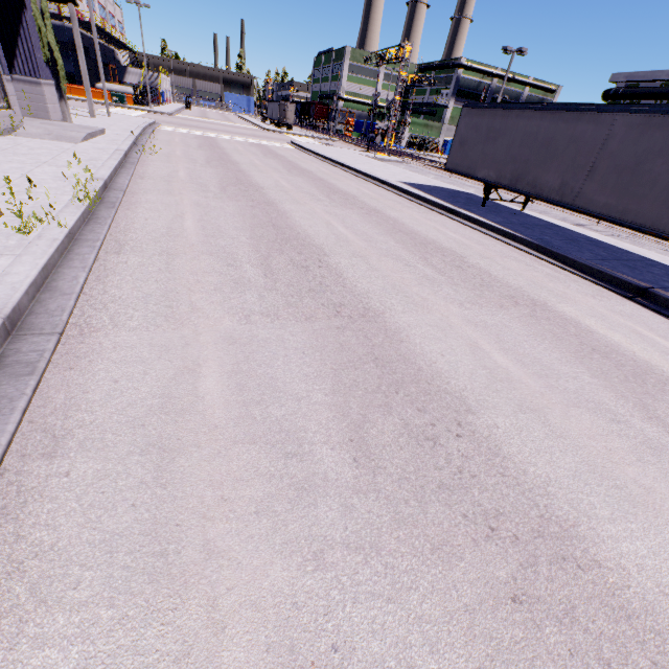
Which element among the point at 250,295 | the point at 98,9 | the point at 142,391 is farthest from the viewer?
the point at 98,9

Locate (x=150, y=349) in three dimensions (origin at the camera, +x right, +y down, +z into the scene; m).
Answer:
(-2.02, 0.17, 3.66)

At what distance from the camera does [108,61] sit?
52969 millimetres

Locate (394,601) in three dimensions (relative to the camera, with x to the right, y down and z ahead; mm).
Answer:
(366, 1628, 2039)

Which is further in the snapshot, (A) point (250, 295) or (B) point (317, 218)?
(B) point (317, 218)

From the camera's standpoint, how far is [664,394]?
448 cm

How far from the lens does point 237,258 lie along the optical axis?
6195 millimetres

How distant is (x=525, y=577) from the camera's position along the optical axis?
2270mm

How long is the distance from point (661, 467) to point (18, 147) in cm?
1621

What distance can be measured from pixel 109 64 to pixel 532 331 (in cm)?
7838

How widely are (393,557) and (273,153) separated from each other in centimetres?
2483

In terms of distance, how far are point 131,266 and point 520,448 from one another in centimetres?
584

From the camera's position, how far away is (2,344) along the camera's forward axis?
3.25 meters

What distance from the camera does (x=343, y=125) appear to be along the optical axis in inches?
2894

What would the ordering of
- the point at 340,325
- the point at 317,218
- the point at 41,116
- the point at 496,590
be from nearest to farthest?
the point at 496,590, the point at 340,325, the point at 317,218, the point at 41,116

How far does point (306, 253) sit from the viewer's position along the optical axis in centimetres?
699

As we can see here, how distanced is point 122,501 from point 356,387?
7.38 feet

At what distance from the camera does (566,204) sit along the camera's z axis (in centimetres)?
1081

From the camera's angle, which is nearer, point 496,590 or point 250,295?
point 496,590

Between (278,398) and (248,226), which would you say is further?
(248,226)

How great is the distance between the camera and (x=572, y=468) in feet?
10.3

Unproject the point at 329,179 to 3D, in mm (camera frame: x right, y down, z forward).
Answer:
(-230, -7585, 16344)

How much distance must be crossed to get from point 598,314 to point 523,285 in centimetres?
146
